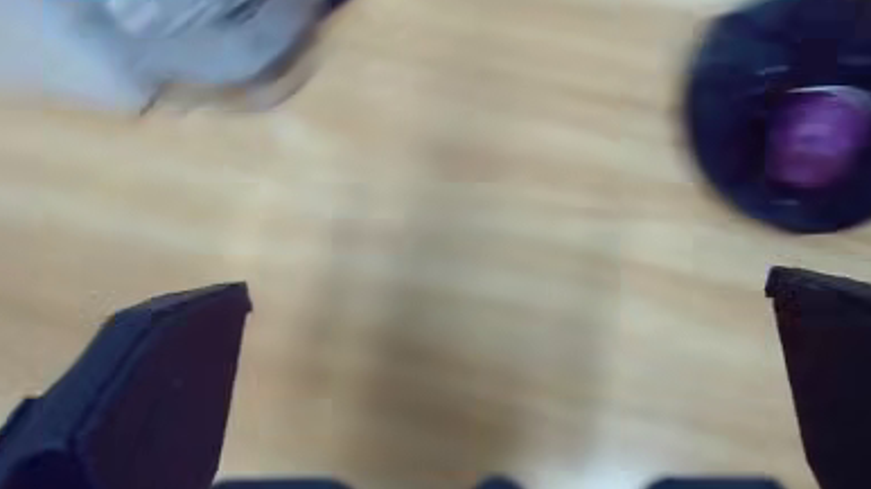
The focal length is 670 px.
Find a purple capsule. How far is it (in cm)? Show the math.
Pixel: (820, 134)
Endpoints: (801, 188), (835, 88)
Size in the image = √((835 − 801)² + (188 − 88)²) = 106 px
Actual size ≈ 3.7 cm
Distance = focal length × actual size ÷ size in the image = 670 × 3.7 ÷ 106 = 23.4 cm
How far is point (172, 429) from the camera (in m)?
0.088
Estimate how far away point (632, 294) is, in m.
0.277
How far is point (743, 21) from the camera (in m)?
0.286
